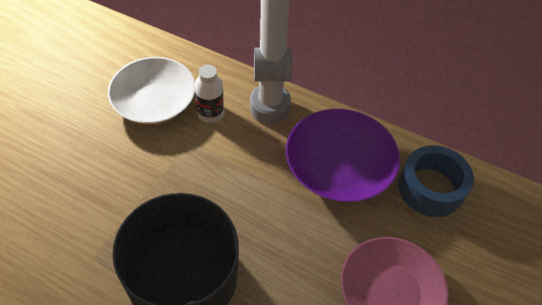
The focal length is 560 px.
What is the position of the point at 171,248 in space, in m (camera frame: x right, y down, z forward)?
(-0.152, 0.146, 0.837)

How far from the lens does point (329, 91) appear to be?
7.380ft

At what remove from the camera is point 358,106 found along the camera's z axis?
220.9 cm

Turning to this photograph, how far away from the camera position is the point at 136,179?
2.988 feet

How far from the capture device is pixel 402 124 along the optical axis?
2166mm

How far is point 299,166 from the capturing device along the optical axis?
3.006 ft

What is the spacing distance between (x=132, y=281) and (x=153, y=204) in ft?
0.399

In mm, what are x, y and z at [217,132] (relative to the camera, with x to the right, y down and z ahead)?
(-94, -36, 974)

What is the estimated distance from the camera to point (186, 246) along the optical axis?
84.0 cm

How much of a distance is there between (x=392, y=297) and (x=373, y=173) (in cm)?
21.0

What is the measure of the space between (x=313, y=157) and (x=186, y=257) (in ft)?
0.904

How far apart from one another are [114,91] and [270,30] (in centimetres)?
31.9

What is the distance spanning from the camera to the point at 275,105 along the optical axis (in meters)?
0.969

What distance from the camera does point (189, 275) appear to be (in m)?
0.813

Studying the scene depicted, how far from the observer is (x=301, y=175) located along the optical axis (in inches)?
35.52

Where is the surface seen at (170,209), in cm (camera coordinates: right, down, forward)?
(-14.9, 8.4, 81.5)
